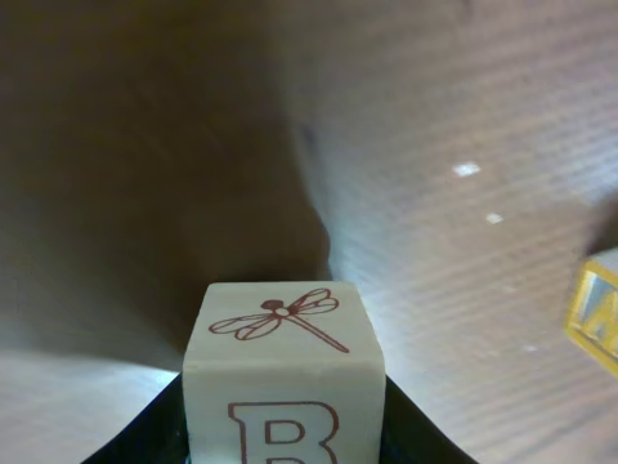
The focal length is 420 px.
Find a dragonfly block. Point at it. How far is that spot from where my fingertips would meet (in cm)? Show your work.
Where the fingertips would meet: at (279, 381), depth ≈ 9.5 cm
Dragonfly block: at (283, 367), depth ≈ 6.8 cm
Forward = object depth - fingertip depth = 6.8 - 9.5 = -2.7 cm
Right of the fingertips ≈ 0.1 cm
Down from the fingertips ≈ -1.2 cm
Distance = √(forward² + right² + down²) = √((-2.7)² + 0.1² + (-1.2)²) = 3.0 cm
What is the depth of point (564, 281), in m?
0.122
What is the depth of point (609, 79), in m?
0.092
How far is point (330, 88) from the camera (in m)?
0.076
